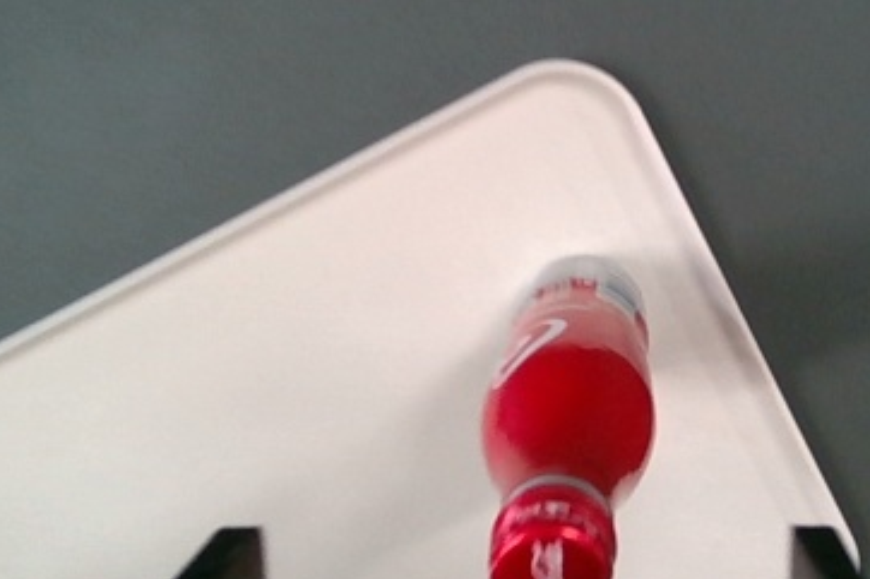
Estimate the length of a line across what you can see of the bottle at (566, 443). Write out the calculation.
Actual size ~ 4.6 cm
Edge pixels: (484, 443), (650, 443)
Apparent size = 650 - 484 = 166 px
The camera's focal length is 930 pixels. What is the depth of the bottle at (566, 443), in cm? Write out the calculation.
Distance from the camera = focal length * actual size / apparent size = 930 * 4.6 / 166 = 25.8 cm
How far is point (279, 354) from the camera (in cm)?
37.9
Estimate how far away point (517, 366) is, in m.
0.270
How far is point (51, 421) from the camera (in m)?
0.385
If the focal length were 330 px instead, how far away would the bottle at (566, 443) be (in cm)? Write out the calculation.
Distance from the camera = focal length * actual size / apparent size = 330 * 4.6 / 166 = 9.1 cm
